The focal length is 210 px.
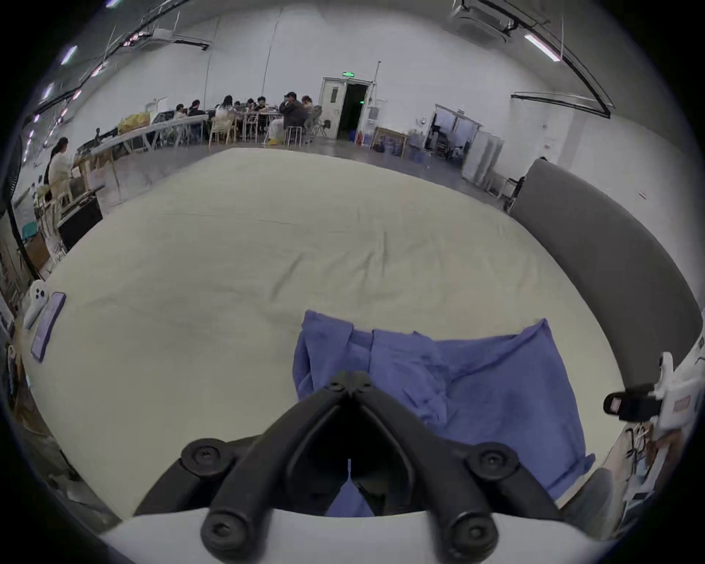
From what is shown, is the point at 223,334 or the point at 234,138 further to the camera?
the point at 234,138

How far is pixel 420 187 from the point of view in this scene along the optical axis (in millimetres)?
941

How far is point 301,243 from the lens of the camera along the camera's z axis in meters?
0.387

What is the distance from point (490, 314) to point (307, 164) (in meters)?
0.914

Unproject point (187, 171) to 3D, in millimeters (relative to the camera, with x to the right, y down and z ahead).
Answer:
(-711, -478, 623)

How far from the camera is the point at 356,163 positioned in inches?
40.81

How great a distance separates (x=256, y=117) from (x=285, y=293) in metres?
5.381

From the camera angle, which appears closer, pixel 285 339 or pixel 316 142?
pixel 285 339

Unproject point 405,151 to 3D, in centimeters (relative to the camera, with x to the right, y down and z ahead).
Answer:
(156.7, -392.1, 527.9)

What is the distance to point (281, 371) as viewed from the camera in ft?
0.692

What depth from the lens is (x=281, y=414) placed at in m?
0.177

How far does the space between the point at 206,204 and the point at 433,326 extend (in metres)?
0.597

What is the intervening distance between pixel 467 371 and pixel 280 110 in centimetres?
505.4

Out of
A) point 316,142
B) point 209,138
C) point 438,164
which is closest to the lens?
point 209,138

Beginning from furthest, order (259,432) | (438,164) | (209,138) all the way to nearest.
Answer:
(438,164) > (209,138) > (259,432)

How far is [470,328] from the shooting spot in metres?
0.316

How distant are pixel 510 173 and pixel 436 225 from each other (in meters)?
8.434

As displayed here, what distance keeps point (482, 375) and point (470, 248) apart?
1.501 ft

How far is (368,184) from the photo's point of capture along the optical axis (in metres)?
0.755

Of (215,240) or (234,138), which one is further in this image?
(234,138)

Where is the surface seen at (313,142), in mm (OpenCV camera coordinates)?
(-1048, -3784, 4726)

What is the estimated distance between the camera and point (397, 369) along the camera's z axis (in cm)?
17.3

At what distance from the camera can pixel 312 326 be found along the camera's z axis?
230mm
